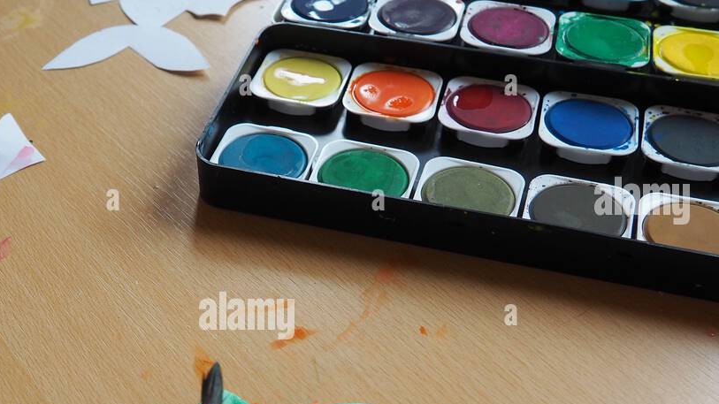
Estimate how far from the lens the paint pan located at <365, 167> is. Use meters. No need to be exact. 0.35
What depth does the camera see the white paper fish cutout located at <156, 9> at? Use meters. No need to be exact. 0.43
Say how far the paint pan located at <365, 167> is from the white paper fish cutout located at <156, 9>. Use meters. No need to be exact. 0.12
how far is it the point at <667, 55> to the point at <294, 362>
Use meters. No need to be exact. 0.16
Relative to the camera, is the point at <34, 308> nearer than the point at <667, 55>? Yes
depth from camera for the point at <365, 171>
Use meters. No need to be exact. 0.35
What's the camera depth reading for the point at <294, 362>? Use meters. No need to be exact. 0.31
Measure the straight-line distance from the point at <365, 171> to the point at <34, 308>. Use meters. No need to be exact. 0.10
